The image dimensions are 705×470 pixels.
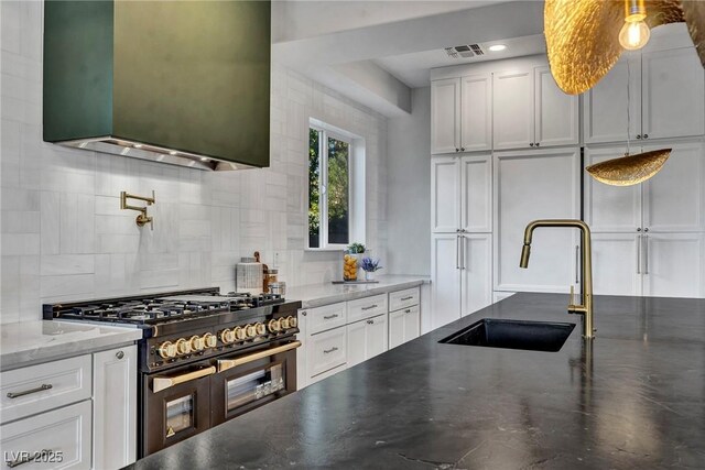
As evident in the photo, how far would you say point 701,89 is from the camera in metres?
4.12

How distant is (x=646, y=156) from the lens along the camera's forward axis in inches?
119

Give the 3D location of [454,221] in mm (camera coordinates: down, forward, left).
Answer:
(-117, 4922, -904)

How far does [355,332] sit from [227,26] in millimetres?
2178

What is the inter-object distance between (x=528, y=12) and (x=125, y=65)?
2.01 m

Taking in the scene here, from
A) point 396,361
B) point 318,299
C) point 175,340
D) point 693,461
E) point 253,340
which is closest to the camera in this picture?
point 693,461

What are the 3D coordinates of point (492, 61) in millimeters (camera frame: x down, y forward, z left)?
(-1501, 4785, -1211)

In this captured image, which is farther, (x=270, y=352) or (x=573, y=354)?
(x=270, y=352)

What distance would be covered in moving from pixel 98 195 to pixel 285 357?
49.1 inches

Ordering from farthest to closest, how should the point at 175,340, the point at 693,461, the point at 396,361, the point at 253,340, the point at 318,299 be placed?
the point at 318,299, the point at 253,340, the point at 175,340, the point at 396,361, the point at 693,461

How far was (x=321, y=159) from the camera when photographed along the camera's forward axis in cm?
491

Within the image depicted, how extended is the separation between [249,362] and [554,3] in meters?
2.01

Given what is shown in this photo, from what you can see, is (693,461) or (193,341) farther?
(193,341)

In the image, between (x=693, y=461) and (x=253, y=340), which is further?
(x=253, y=340)

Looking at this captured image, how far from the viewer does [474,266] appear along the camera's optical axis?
4840 mm

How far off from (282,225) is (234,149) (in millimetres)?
1130

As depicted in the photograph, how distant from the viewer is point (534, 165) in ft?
15.2

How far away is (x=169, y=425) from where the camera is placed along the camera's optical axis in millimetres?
2254

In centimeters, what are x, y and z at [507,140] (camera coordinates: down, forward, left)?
(-81, 473, -132)

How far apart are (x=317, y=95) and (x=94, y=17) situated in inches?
92.0

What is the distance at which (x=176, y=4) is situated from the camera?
2.57 m

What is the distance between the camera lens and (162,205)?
300 centimetres

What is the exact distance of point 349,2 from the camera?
317cm
